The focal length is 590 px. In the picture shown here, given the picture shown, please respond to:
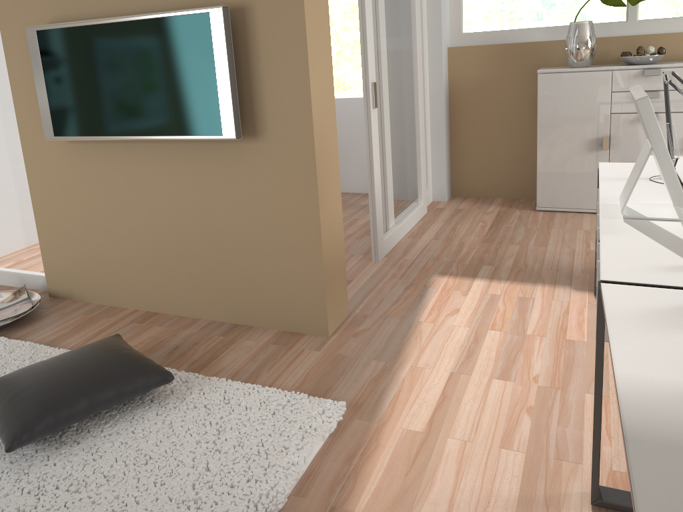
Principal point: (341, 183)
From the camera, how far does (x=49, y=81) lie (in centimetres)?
296

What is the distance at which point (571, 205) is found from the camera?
4506mm

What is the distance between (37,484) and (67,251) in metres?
1.71

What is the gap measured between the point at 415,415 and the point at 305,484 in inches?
19.8

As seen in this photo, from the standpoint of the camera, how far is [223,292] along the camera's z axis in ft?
9.78

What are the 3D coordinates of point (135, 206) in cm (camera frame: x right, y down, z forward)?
(-108, 12, 308)

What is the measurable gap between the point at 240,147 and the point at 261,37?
1.69ft

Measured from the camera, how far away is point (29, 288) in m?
3.67

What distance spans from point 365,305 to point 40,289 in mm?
2056

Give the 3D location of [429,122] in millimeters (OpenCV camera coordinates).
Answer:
(750, -519, 4983)

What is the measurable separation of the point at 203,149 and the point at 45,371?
1160mm

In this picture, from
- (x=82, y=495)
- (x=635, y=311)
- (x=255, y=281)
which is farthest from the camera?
(x=255, y=281)

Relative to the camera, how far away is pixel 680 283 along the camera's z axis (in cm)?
148

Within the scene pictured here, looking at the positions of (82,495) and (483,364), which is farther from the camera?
(483,364)

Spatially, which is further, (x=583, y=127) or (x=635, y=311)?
(x=583, y=127)

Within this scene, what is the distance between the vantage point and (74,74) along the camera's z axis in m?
2.88

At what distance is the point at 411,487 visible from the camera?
71.0 inches

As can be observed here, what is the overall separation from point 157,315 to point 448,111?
3.01 metres

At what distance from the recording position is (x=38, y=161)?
3.29m

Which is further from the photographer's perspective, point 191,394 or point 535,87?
point 535,87

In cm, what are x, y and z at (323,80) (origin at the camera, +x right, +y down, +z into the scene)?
(-8, -47, 265)

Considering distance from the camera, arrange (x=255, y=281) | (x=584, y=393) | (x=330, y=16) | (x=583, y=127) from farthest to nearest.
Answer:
(x=330, y=16) > (x=583, y=127) > (x=255, y=281) > (x=584, y=393)

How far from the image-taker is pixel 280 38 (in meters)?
2.54
